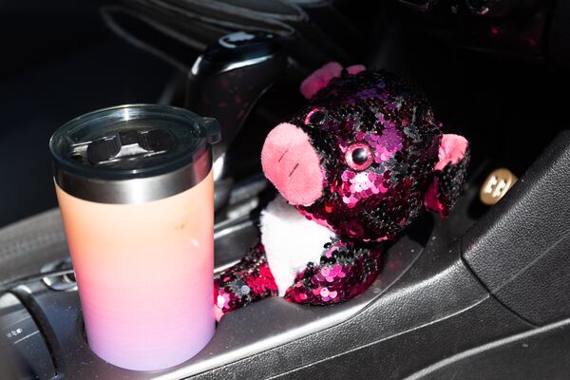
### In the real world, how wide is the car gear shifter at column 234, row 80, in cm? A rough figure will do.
Somewhere near 5cm.

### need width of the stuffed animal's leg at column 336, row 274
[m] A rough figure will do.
I'd say 0.03m.

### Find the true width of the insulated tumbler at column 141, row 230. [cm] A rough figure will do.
roughly 8cm

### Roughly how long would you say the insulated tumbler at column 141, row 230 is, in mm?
It measures roughly 138mm.

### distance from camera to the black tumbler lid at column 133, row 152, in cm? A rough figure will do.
The black tumbler lid at column 133, row 152 sits about 58cm away.

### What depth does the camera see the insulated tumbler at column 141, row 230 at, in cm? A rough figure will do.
56cm or so.

